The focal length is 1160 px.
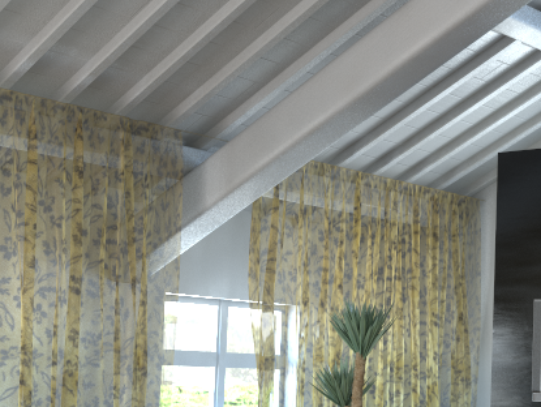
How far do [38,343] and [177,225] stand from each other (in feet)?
6.64

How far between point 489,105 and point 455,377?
14736mm

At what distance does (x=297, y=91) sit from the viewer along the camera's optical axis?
22.6 ft

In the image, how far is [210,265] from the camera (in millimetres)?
8585

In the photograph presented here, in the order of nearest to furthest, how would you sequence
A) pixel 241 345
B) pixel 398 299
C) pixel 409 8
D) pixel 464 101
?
pixel 409 8 → pixel 464 101 → pixel 241 345 → pixel 398 299

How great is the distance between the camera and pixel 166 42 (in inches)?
259

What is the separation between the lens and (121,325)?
11.7m

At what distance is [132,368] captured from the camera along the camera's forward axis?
11.0 metres

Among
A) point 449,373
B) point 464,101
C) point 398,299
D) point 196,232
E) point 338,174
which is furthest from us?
point 398,299

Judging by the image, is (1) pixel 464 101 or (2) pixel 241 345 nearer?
(1) pixel 464 101

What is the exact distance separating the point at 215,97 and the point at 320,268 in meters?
7.59

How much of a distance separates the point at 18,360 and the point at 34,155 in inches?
217

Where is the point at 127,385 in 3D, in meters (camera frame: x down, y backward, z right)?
(1.83, -11.52, -1.44)

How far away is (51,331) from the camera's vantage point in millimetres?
11285

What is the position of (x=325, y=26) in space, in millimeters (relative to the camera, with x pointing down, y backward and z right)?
(-1042, -6954, 318)

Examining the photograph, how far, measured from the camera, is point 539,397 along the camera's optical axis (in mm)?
7347

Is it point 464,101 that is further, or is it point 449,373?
point 449,373

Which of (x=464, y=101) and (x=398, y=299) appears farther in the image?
(x=398, y=299)

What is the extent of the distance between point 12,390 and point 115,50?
5493mm

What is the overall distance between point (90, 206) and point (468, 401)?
12.5 metres

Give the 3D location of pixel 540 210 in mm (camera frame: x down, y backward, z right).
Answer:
(51, -7550, 1714)

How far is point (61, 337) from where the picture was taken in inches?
434

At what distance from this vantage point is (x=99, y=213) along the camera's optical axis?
39.5 ft
